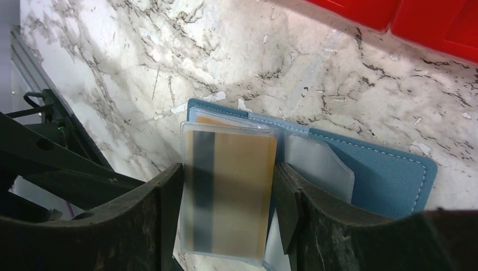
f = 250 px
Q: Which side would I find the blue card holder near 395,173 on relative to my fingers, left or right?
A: Right.
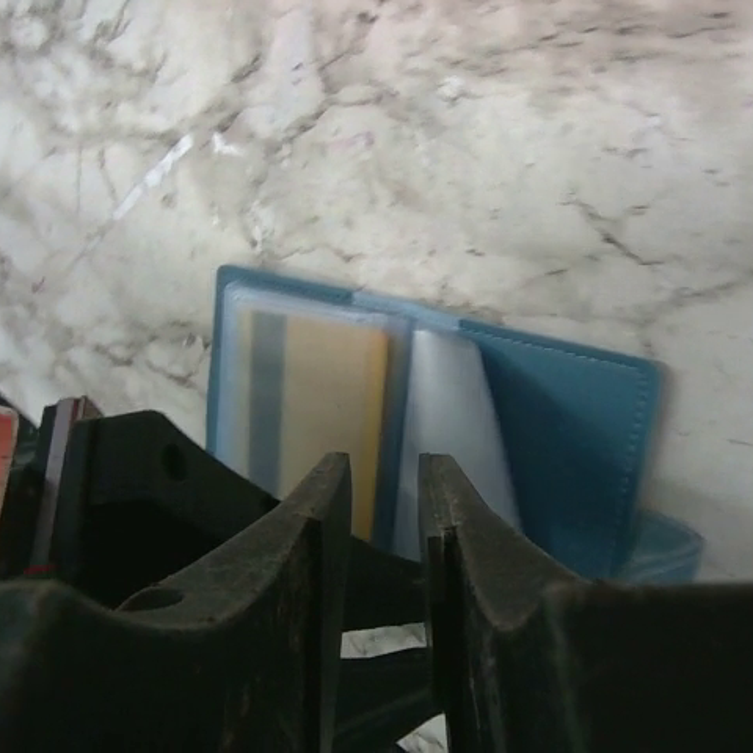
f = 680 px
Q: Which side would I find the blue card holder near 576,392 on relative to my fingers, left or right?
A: Right.
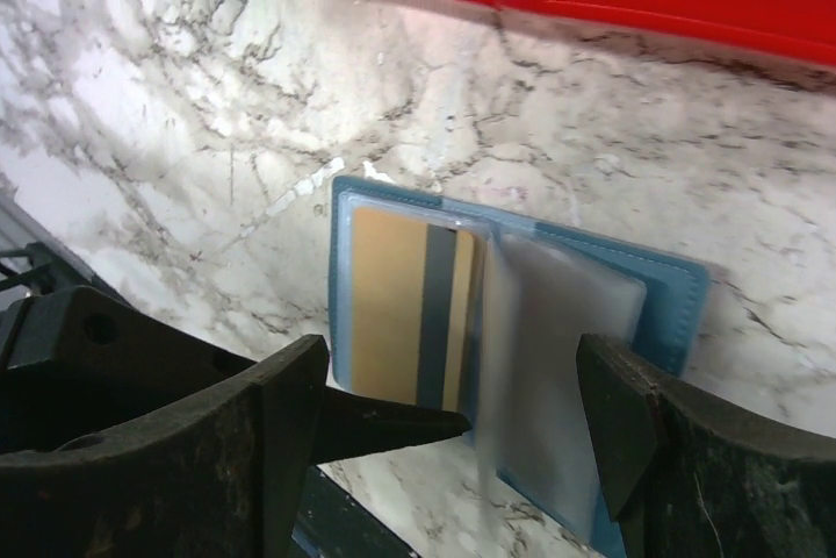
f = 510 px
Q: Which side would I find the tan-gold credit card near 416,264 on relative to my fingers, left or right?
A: Left.
